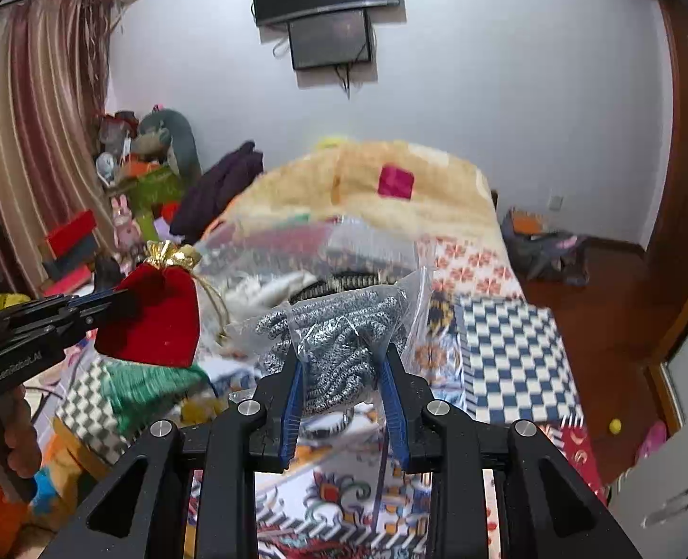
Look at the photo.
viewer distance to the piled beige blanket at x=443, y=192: 67.6 cm
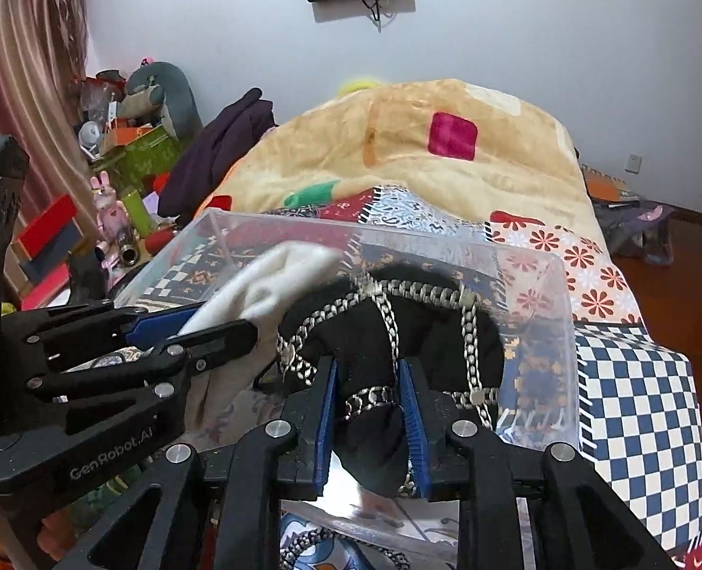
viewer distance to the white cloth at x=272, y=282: 15.9 cm
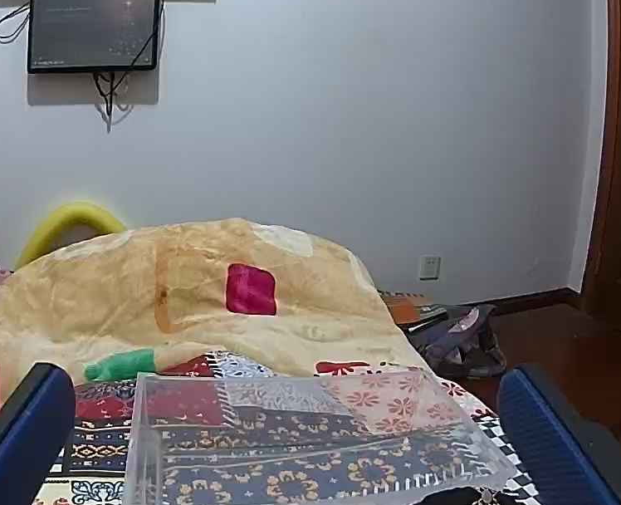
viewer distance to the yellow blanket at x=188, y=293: 78.7 cm
